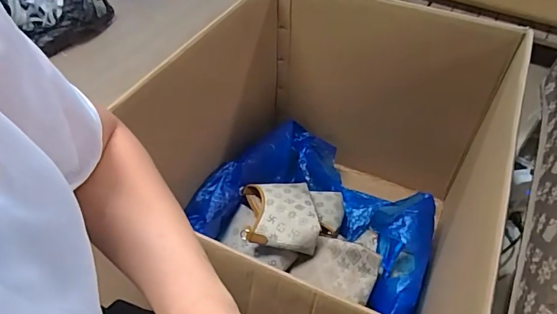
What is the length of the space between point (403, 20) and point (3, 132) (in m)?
0.921

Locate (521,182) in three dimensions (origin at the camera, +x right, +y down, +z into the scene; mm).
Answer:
(460, 48, 793)

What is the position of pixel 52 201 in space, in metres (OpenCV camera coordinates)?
(-0.120, 0.023, 0.222)

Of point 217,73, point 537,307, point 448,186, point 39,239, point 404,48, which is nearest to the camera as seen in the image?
point 39,239

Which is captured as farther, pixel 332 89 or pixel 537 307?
pixel 332 89

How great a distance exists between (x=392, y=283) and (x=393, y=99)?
1.750ft

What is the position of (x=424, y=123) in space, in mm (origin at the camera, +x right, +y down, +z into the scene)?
(407, -93, 1163)

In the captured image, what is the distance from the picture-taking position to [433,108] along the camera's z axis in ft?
3.674

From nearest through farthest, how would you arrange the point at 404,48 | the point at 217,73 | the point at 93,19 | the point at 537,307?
the point at 537,307 → the point at 404,48 → the point at 217,73 → the point at 93,19

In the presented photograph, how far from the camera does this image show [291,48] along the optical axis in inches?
46.88

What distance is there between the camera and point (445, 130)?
1.144m

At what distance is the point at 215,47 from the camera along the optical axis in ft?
4.293

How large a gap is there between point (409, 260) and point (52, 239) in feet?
3.135

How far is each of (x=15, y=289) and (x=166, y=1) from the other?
2186 mm

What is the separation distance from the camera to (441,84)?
106.1 centimetres

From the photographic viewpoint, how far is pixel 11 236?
0.199 metres

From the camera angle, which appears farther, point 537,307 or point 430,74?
point 430,74

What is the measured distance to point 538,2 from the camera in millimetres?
1594

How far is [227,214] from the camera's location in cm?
100.9

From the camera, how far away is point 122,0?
2.113m

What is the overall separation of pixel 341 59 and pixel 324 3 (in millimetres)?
175

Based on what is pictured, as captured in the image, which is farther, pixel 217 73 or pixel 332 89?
pixel 217 73

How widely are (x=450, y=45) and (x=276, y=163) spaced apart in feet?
1.641
